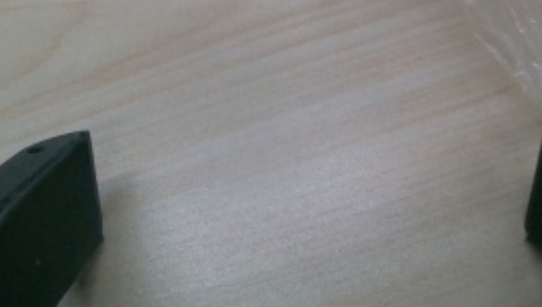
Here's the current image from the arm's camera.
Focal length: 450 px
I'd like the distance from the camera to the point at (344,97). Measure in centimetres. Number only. 14
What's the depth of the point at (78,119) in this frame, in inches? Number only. 5
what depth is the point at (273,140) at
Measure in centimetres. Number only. 13
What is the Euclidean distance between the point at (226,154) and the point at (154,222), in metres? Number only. 0.03
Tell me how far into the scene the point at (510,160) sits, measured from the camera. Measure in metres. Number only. 0.13
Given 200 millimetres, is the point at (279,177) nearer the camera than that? Yes.
